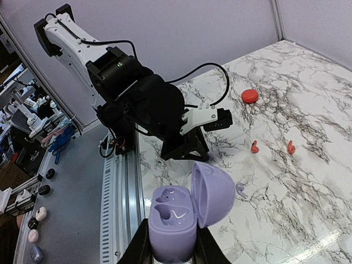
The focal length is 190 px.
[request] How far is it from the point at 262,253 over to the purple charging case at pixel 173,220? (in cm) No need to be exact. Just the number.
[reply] 26
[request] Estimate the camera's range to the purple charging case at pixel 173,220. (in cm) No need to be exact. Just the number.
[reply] 8
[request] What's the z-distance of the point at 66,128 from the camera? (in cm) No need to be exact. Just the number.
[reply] 82
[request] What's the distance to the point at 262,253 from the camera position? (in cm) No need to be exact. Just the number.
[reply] 23
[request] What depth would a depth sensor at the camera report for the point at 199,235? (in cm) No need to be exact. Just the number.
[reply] 8
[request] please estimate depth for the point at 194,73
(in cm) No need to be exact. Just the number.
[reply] 75
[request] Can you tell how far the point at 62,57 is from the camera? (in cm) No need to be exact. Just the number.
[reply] 39
